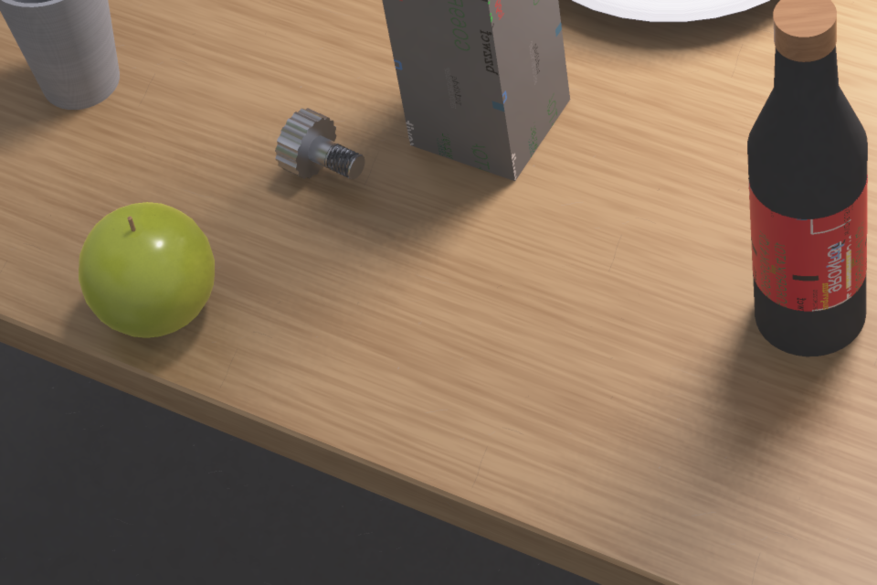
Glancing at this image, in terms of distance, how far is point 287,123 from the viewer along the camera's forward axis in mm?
1510

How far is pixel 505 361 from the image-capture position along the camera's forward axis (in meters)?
1.432

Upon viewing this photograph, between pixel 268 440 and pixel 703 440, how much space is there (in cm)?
23.9

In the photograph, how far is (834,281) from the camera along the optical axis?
1.361 m

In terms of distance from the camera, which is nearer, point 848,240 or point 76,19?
point 848,240

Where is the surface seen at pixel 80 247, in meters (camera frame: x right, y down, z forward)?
(-0.207, -0.026, 1.520)

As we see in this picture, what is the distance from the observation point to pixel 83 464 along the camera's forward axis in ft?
8.449

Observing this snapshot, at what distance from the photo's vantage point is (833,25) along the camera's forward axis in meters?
1.242

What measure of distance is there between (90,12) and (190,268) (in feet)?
0.627

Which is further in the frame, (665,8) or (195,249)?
(665,8)

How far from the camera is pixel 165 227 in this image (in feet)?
4.702

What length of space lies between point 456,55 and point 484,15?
4.6 cm

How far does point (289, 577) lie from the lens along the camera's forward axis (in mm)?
2465

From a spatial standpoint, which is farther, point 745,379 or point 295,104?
point 295,104

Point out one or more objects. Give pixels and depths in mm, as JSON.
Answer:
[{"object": "bolt", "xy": [314, 147], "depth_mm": 1511}]

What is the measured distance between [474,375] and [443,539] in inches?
41.66

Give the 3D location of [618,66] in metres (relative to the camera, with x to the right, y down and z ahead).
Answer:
(0.107, -0.134, 1.557)

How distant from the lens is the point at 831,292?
4.488ft
